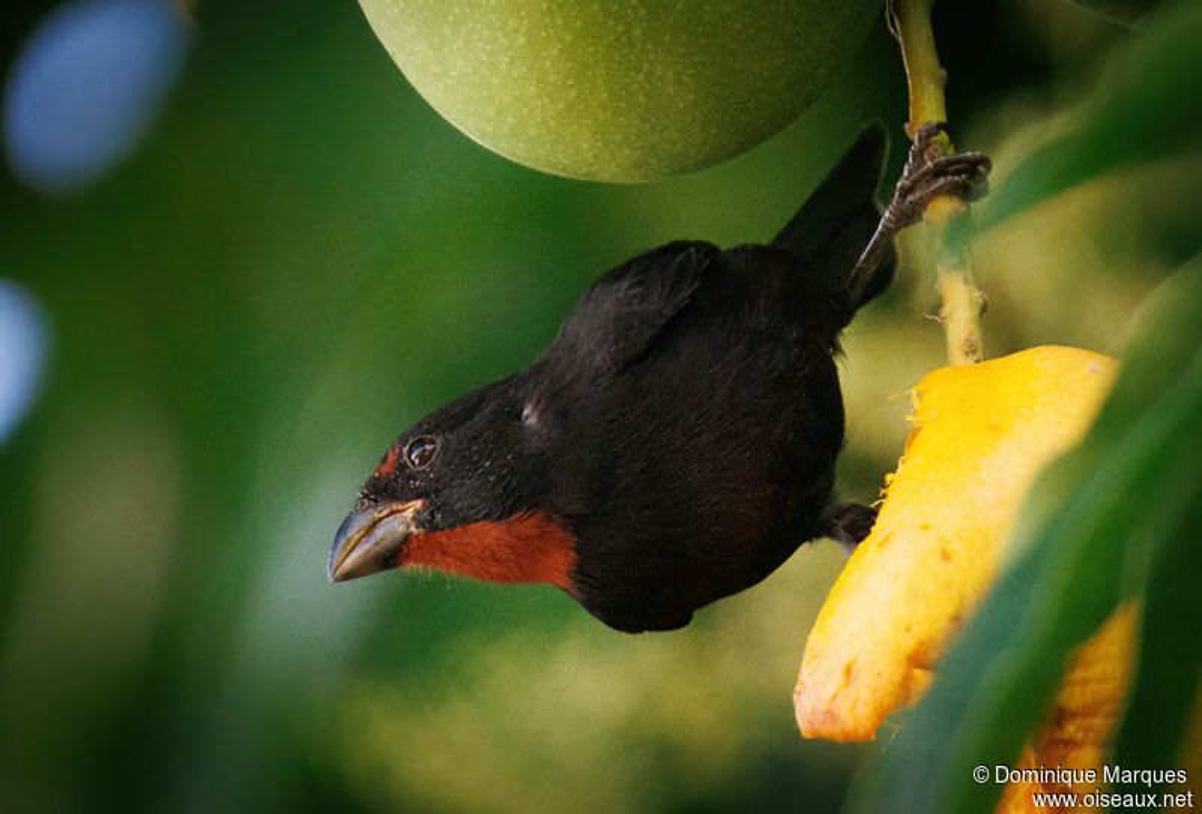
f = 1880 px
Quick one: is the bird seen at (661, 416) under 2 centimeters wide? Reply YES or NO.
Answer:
NO.
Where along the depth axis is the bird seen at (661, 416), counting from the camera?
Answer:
The bird seen at (661, 416) lies at roughly 25.2 centimeters from the camera.
